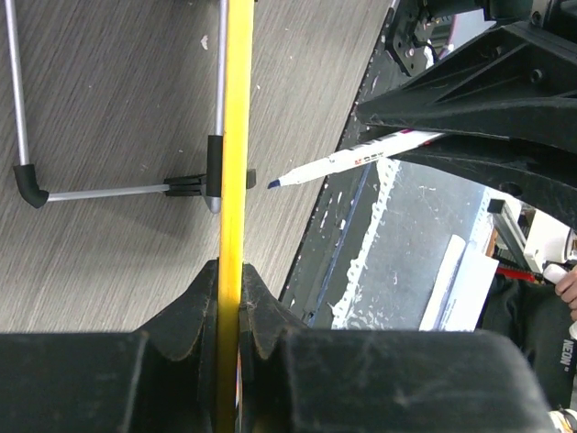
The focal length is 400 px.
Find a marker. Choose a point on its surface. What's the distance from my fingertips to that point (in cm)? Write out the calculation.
Where the fingertips would meet: at (226, 270), depth ≈ 14.9 cm
Marker: at (378, 149), depth ≈ 19.5 cm
Forward = object depth - fingertip depth = 19.5 - 14.9 = 4.6 cm
Right of the fingertips ≈ 7.4 cm
Down from the fingertips ≈ -5.4 cm
Total distance = sqrt(forward^2 + right^2 + down^2) = sqrt(4.6^2 + 7.4^2 + (-5.4)^2) = 10.3 cm
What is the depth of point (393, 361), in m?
0.033
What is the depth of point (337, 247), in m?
0.454
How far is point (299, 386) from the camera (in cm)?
3.2
